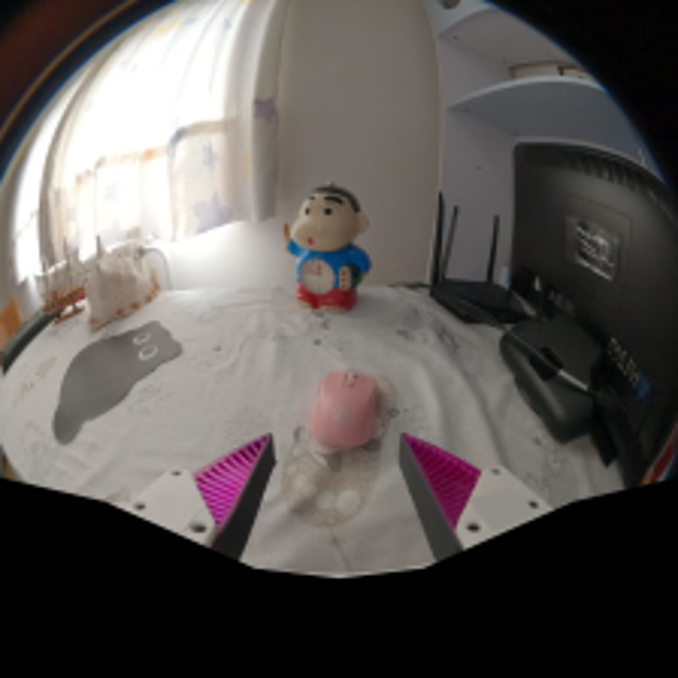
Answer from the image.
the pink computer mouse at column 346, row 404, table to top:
3.4 cm
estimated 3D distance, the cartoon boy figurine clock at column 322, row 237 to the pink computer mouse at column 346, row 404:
26.9 cm
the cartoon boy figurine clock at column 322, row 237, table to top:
20.3 cm
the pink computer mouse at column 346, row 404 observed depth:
25.3 cm
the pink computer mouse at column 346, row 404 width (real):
6.3 cm
